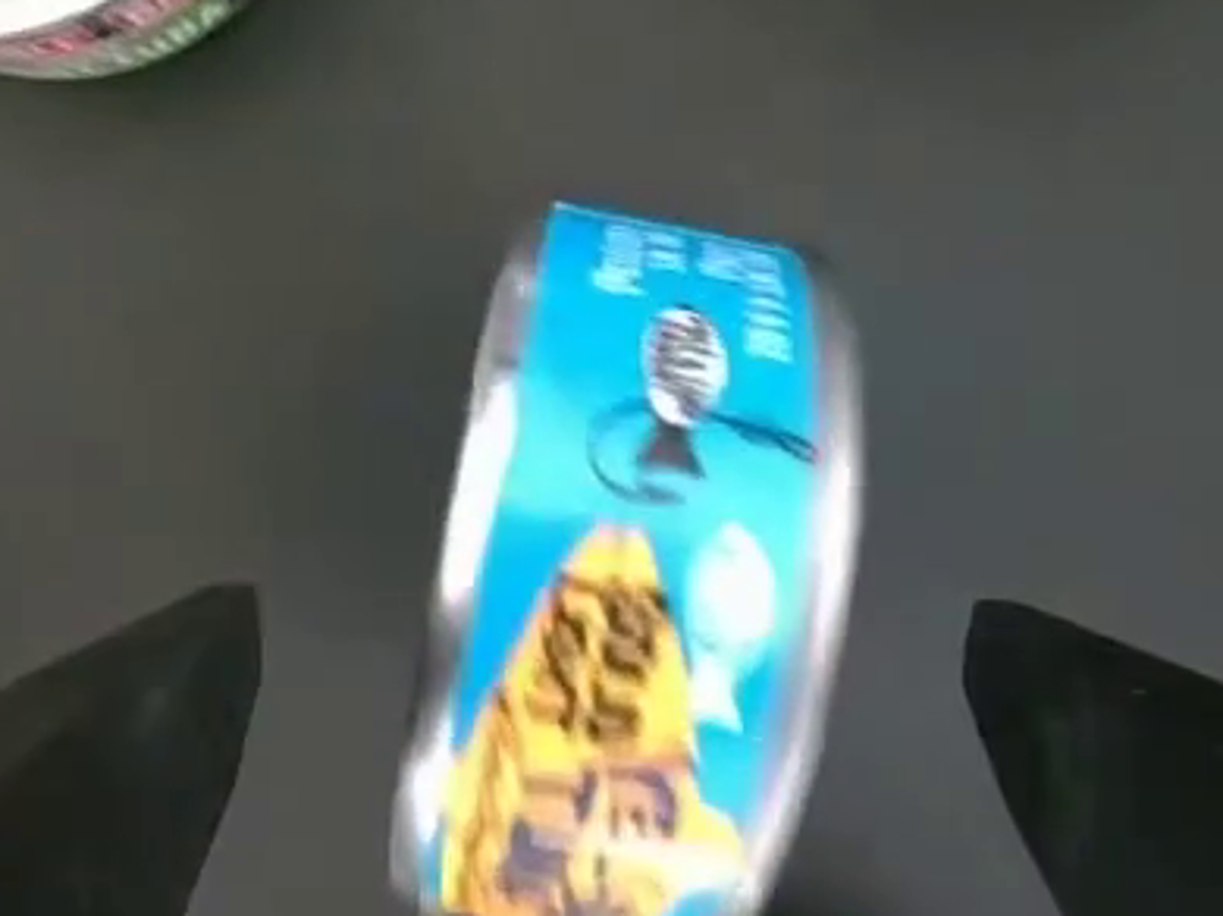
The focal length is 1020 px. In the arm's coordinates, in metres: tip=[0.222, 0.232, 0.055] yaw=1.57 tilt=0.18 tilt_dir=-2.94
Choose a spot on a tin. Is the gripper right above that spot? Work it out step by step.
Tin: pixel (653, 509)
Where the gripper would land: (626, 625)
Offset right in the image ≈ 0.000 m
Offset up in the image ≈ 0.018 m
Image right, in the arm's axes = (cos(yaw), sin(yaw)) = (cos(1.57), sin(1.57)) = (0.001, 1.000)
Image up, in the arm's axes = (-sin(yaw), cos(yaw)) = (-1.000, 0.001)
Move = offset right × image right + offset up × image up = 0.000 × (0.001, 1.000) + 0.018 × (-1.000, 0.001) = (-0.018, 0.000) m
Goal = tip + move = (0.222, 0.232) + (-0.018, 0.000) = (0.204, 0.232) m
Distance to move = √((-0.018)² + 0.000²) = 0.018 m
Lined up (within 0.02 m)? 0.018 < 0.02, so yes
